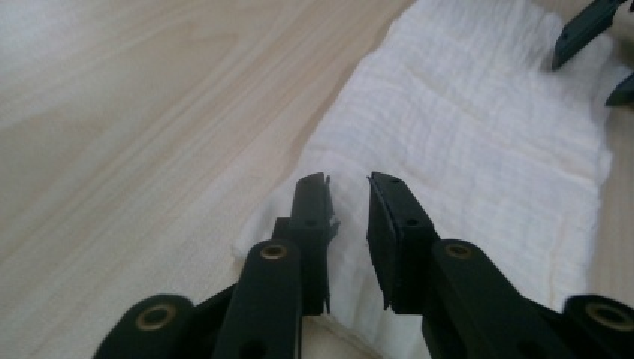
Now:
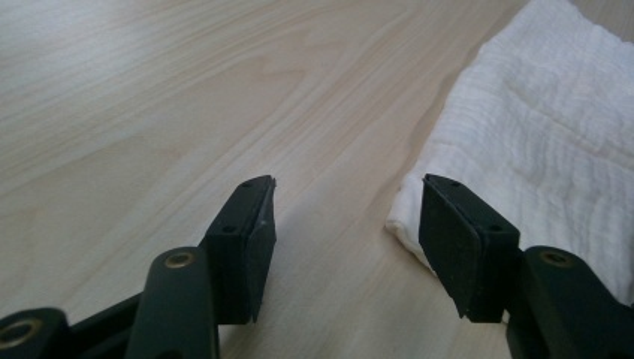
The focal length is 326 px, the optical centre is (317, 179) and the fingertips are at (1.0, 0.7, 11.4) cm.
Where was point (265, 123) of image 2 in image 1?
[195, 91]
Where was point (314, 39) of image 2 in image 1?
[247, 2]
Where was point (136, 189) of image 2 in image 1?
[55, 166]
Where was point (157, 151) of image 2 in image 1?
[77, 126]
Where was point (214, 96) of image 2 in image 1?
[139, 65]
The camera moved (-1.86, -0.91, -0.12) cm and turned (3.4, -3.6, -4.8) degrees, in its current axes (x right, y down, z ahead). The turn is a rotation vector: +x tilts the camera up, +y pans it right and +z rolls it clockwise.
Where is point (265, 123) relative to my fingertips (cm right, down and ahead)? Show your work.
In image 1: (195, 91)
Lens distortion: small
Without the rotation = (195, 91) rotated by (-3.4, 3.6, 4.8) degrees = (226, 104)
Parallax in x = 226 - 265 = -39 px
Pixels from centre = 226 - 317 = -91 px
Depth = (focal length * move right - pixels from centre * move ahead) / parallax = (326 * (-1.86) - (-91) * (-0.12)) / (-39) = (-606.36 - 10.92) / (-39) = -617.28 / (-39) = 15.8 cm
Right of the camera = (x - centre x) * depth / focal length = (265 - 317) * 15.8 / 326 = -2.5 cm
Down from the camera = (y - centre y) * depth / focal length = (123 - 179) * 15.8 / 326 = -2.7 cm
From the fingertips = (right, down, depth) - fingertips = (-2.5, -2.7, 15.8) - (1.0, 0.7, 11.4) = (-3.5, -3.4, 4.4) cm
Between the fingers? no
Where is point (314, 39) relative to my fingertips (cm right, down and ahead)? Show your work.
In image 1: (247, 2)
Lens distortion: small
Without the rotation = (247, 2) rotated by (-3.4, 3.6, 4.8) degrees = (284, 24)
Parallax in x = 284 - 314 = -30 px
Pixels from centre = 284 - 317 = -33 px
Depth = (focal length * move right - pixels from centre * move ahead) / parallax = (326 * (-1.86) - (-33) * (-0.12)) / (-30) = (-606.36 - 3.96) / (-30) = -610.32 / (-30) = 20.3 cm
Right of the camera = (x - centre x) * depth / focal length = (314 - 317) * 20.3 / 326 = -0.2 cm
Down from the camera = (y - centre y) * depth / focal length = (39 - 179) * 20.3 / 326 = -8.7 cm
From the fingertips = (right, down, depth) - fingertips = (-0.2, -8.7, 20.3) - (1.0, 0.7, 11.4) = (-1.2, -9.4, 8.9) cm
Between the fingers? no
